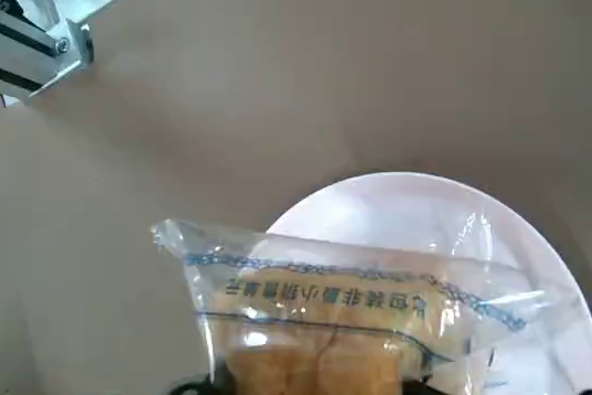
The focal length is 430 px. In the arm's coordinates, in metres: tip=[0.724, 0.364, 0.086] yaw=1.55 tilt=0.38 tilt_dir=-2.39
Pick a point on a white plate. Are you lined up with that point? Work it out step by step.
White plate: at (427, 211)
Going straight down, the gripper lands at: (327, 345)
Error right in the picture ≈ 0.032 m
Error up in the picture ≈ 0.055 m
Picture right, in the arm's axes = (cos(yaw), sin(yaw)) = (cos(1.55), sin(1.55)) = (0.021, 1.000)
Picture up, in the arm's axes = (-sin(yaw), cos(yaw)) = (-1.000, 0.021)
Move = error right × picture right + error up × picture up = 0.032 × (0.021, 1.000) + 0.055 × (-1.000, 0.021) = (-0.054, 0.033) m
Goal = tip + move = (0.724, 0.364) + (-0.054, 0.033) = (0.670, 0.397) m
Distance to move = √((-0.054)² + 0.033²) = 0.063 m
Lined up (within 0.02 m)? 0.063 ≥ 0.02, so no
